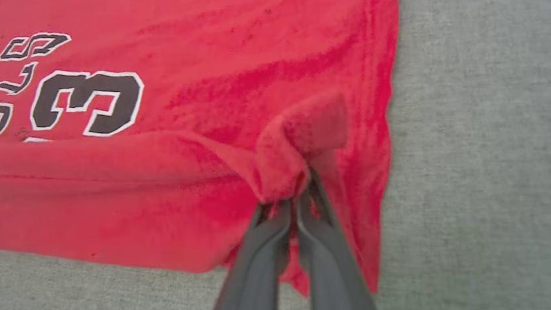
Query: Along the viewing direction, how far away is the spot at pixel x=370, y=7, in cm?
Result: It's 17.5 centimetres away.
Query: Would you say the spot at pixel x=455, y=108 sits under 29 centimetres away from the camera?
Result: yes
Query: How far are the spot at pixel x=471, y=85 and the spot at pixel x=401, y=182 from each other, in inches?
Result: It comes to 2.3 inches.
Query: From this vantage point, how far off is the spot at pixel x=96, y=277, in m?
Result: About 0.162 metres from the camera.
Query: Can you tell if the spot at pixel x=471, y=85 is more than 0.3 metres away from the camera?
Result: no
